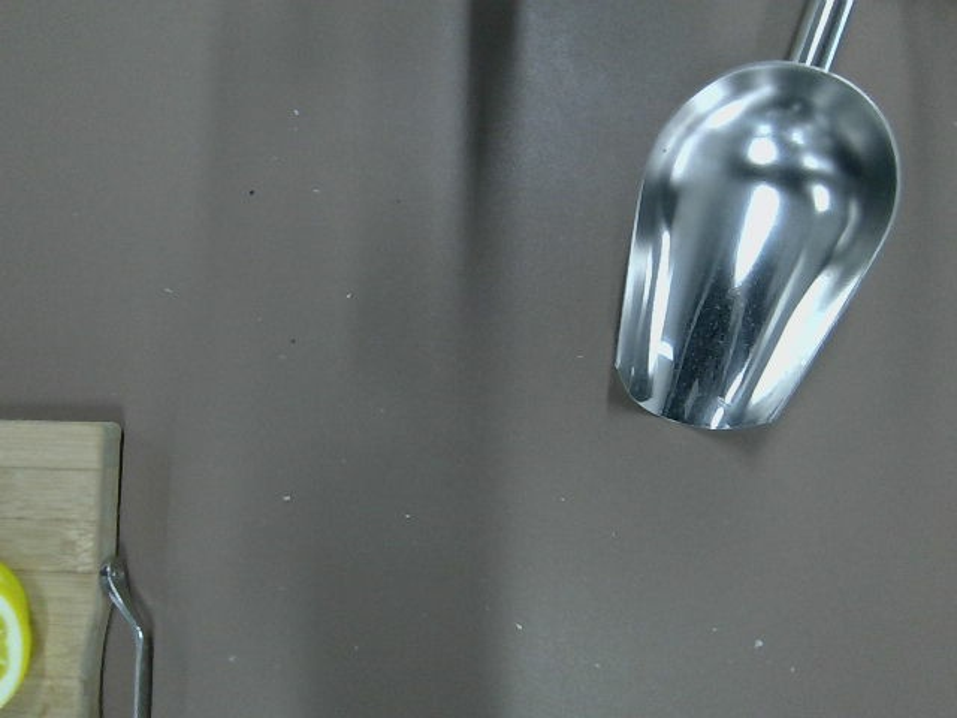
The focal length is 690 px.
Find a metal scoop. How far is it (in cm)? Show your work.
Location: (769, 187)
Endpoints: (641, 406), (838, 77)
Apparent size = sqrt((838 - 641)^2 + (406 - 77)^2) = 383 px
Real size: about 15.0 cm
Distance from the camera = focal length * real size / apparent size = 690 * 15.0 / 383 = 27.0 cm
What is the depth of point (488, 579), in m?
0.308
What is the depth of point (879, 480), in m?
0.302
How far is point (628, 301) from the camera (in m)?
0.290
